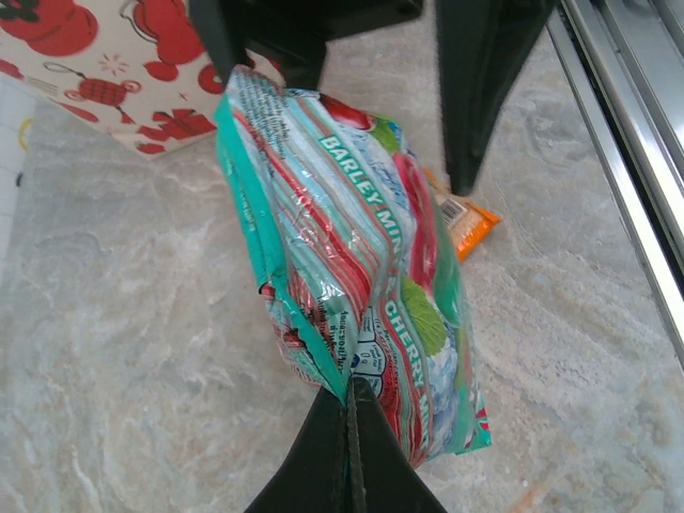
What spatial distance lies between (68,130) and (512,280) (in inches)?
25.06

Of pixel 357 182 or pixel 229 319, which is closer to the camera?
pixel 357 182

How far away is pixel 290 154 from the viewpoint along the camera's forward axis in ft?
0.346

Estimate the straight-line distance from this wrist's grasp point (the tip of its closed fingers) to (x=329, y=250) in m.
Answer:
0.035

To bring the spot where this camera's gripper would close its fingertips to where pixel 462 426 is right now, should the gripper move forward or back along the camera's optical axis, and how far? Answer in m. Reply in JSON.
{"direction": "forward", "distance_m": 0.041}

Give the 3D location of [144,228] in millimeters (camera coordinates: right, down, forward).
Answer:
(-216, -33, 460)

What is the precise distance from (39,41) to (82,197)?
0.917ft

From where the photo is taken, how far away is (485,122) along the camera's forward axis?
13.2 cm

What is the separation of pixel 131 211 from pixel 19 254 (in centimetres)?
22.1

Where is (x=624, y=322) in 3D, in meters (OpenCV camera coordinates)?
(0.166, 0.037, 0.242)

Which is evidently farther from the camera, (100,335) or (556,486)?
(100,335)

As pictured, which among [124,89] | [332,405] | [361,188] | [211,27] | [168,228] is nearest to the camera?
[332,405]

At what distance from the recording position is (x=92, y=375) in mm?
431

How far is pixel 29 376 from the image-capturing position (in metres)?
0.478

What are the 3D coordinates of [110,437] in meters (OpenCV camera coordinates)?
(-0.219, 0.170, 0.395)

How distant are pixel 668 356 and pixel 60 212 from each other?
0.648 m

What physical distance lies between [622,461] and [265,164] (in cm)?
24.8

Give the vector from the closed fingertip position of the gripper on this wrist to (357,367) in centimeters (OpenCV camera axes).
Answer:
(0.3, -0.7, 0.3)

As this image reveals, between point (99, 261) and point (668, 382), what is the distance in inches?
20.71

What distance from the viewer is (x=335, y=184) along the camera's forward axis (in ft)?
0.339

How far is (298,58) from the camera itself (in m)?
0.180

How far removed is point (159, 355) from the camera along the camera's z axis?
39.6 centimetres

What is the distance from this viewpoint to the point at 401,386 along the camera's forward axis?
4.23 inches

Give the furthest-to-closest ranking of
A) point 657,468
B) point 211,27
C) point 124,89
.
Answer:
1. point 124,89
2. point 657,468
3. point 211,27

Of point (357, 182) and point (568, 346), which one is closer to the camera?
point (357, 182)

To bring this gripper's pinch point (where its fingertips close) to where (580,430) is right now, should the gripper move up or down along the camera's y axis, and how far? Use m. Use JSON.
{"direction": "down", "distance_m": 0.065}

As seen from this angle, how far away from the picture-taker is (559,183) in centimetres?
28.0
